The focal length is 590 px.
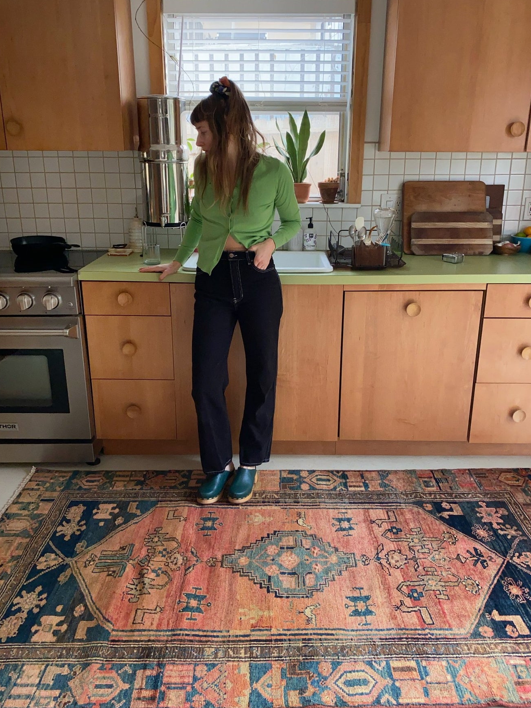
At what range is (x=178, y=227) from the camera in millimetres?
2620

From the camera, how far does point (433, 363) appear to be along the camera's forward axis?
96.9 inches

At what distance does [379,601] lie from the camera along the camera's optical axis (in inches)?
71.9

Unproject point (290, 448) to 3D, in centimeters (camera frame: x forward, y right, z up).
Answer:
(268, 11, -43)

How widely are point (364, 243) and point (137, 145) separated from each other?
1.10m

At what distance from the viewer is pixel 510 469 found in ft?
8.45

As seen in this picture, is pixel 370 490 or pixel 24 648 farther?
pixel 370 490

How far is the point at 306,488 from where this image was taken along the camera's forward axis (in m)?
2.42

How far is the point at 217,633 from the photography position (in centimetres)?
172

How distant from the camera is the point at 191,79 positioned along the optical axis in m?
2.70

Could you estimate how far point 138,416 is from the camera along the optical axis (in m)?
2.57

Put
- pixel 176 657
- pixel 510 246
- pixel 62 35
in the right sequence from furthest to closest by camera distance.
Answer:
pixel 510 246 → pixel 62 35 → pixel 176 657

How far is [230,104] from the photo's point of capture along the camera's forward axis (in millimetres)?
1949

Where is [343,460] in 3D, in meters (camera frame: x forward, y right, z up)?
(2.65, 0.35, -0.48)

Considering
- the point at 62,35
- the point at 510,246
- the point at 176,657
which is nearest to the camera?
the point at 176,657

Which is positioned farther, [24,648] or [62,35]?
[62,35]

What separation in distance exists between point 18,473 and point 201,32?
211 centimetres

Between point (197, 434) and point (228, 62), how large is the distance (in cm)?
168

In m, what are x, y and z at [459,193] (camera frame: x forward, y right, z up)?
(2.79, 0.92, 0.76)

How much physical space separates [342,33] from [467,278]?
1.26 meters

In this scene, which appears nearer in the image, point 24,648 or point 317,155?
point 24,648

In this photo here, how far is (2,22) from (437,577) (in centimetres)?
260

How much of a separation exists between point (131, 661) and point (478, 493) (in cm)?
147
